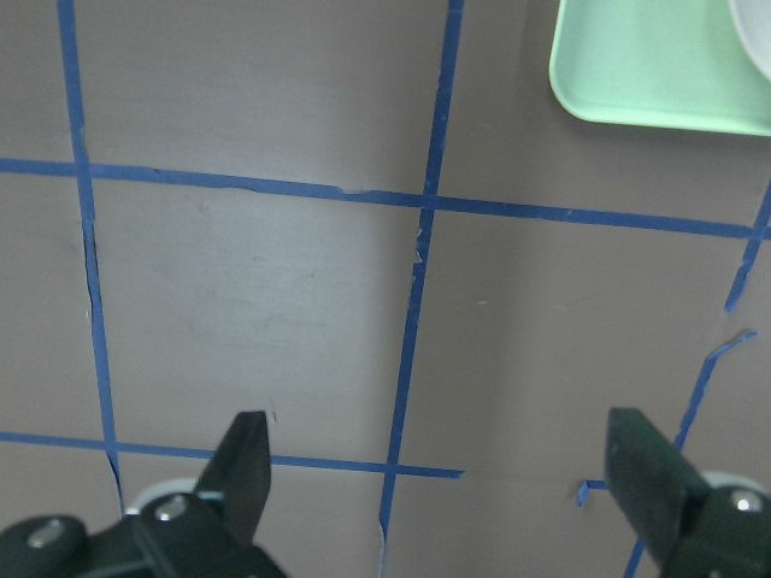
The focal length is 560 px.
How much higher or lower than the tool line is the tray at (648, 63), as seen by the wrist camera? Give it in centimeters.
Answer: up 13.7 centimetres
Which direction and how far sideways to align the fingertips with the tray at (648, 63)? Give it in centimeters.
Answer: right 14.6 centimetres
How far must the end effector move forward until its tips are level with the tray at (648, 63)? Give it in centimeters.
Answer: about 23.9 centimetres
